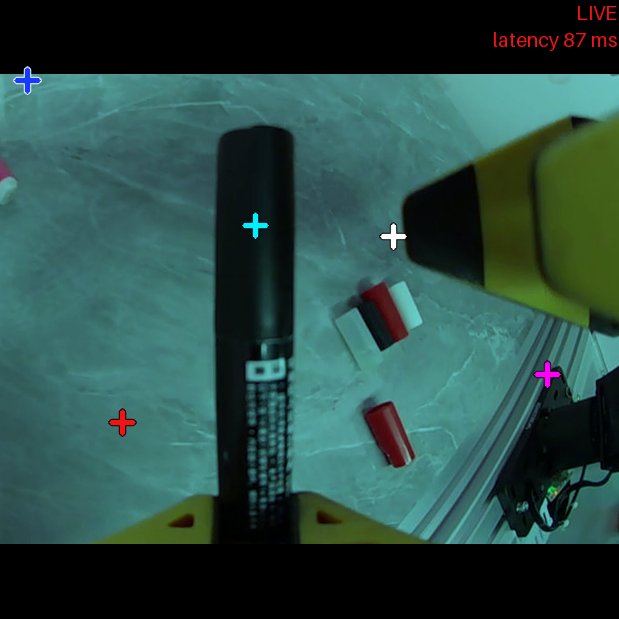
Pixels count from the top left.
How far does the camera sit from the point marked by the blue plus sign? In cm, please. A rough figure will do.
19
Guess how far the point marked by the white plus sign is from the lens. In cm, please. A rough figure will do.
33
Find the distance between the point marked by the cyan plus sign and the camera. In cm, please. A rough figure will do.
7
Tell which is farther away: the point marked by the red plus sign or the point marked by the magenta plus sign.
point marked by the magenta plus sign
